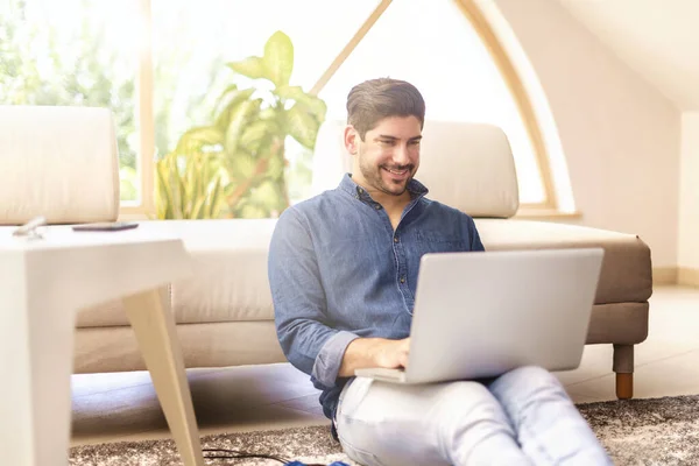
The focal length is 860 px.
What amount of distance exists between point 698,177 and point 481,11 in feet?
5.91

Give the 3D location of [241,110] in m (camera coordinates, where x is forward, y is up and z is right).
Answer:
(4.66, 0.67, -0.58)

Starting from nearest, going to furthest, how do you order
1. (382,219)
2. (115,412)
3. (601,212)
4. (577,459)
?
(577,459), (382,219), (115,412), (601,212)

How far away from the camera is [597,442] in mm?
1299

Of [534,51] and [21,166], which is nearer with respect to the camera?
[21,166]

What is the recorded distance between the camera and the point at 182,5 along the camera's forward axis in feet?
16.2

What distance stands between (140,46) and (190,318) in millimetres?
2922

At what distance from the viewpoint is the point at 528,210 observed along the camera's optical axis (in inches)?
224

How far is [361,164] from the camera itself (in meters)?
1.84

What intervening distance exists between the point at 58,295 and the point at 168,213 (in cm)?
334

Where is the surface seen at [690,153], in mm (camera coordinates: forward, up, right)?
(5707, 530, 2263)

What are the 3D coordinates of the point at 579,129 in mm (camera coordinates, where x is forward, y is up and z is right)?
(5578, 669, 1494)

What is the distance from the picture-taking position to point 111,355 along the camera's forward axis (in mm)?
2209

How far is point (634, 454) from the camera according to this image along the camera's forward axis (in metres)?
1.99

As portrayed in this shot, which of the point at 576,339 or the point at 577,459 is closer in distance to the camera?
the point at 577,459

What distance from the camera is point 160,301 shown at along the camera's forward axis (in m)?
1.58

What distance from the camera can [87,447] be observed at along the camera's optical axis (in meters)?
2.02

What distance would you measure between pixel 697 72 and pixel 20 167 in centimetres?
407

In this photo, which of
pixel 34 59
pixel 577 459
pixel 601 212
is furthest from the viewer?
pixel 601 212

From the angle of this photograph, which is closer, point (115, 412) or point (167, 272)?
point (167, 272)

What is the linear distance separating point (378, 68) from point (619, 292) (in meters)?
3.13

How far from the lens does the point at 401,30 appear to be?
546 cm

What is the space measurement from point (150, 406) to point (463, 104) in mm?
3764
